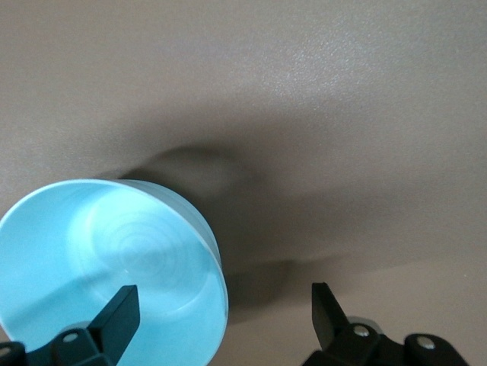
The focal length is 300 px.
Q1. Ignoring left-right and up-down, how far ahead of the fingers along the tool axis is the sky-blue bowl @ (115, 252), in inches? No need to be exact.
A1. around 1 inch

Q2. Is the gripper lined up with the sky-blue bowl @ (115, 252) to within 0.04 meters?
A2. nope

